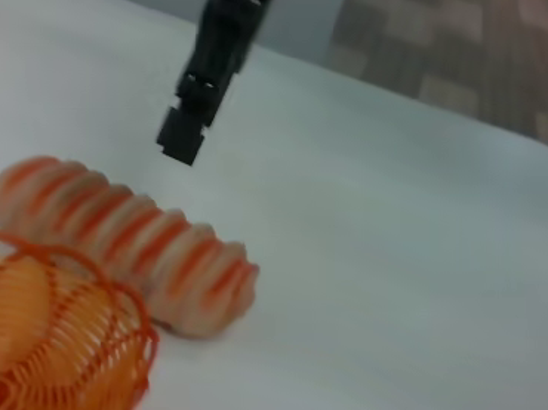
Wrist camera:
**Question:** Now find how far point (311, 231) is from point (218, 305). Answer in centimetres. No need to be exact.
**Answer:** 15

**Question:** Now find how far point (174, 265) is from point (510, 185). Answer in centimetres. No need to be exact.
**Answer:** 37

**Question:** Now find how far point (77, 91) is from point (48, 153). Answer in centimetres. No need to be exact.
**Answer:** 11

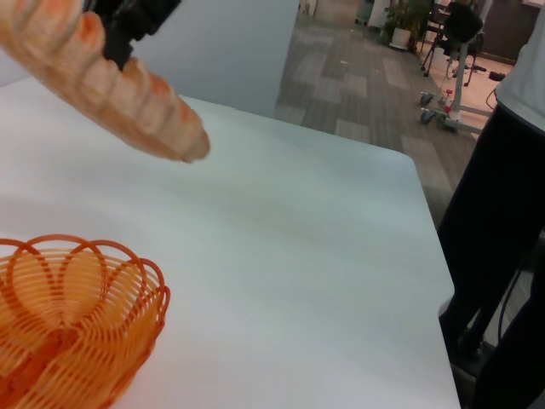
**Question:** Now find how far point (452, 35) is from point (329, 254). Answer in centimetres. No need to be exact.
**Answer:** 350

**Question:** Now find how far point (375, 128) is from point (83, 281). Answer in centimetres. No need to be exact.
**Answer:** 293

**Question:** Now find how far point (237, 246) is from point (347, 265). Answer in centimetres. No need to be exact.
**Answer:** 10

